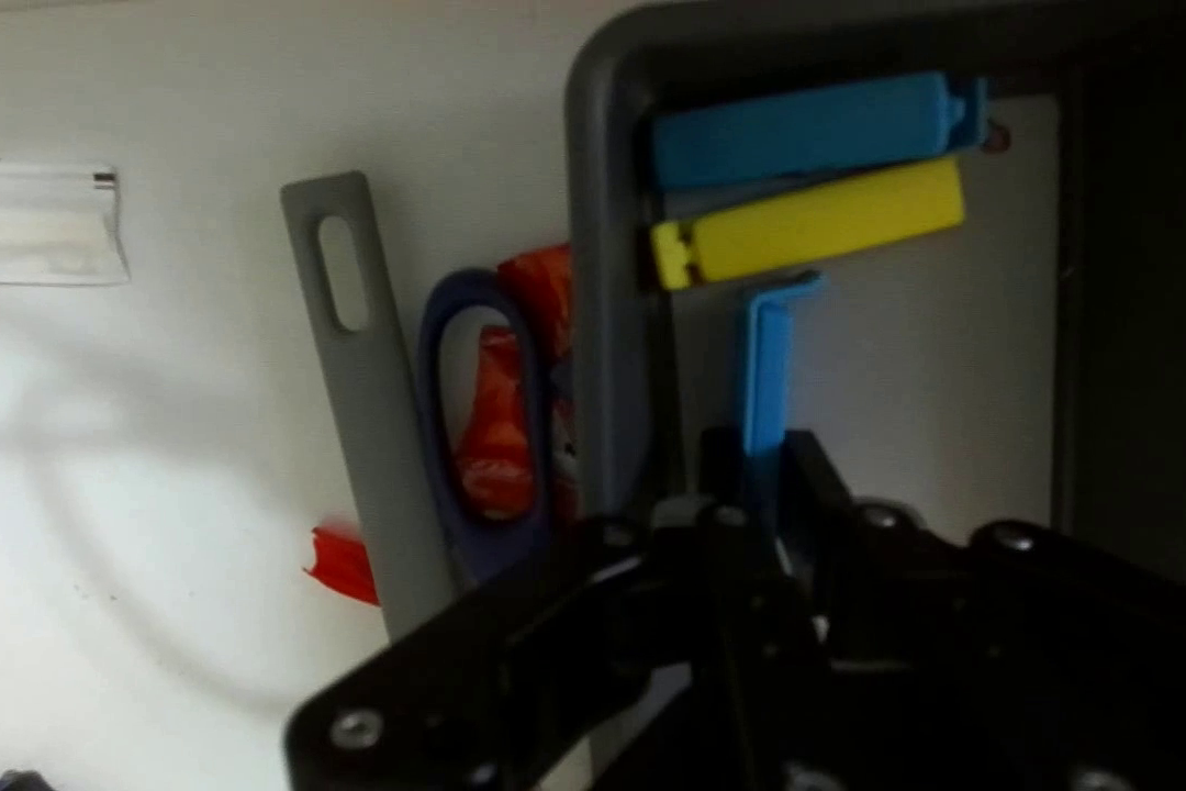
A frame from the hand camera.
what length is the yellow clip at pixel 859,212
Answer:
About 6.2 cm.
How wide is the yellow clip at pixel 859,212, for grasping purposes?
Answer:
About 1.4 cm.
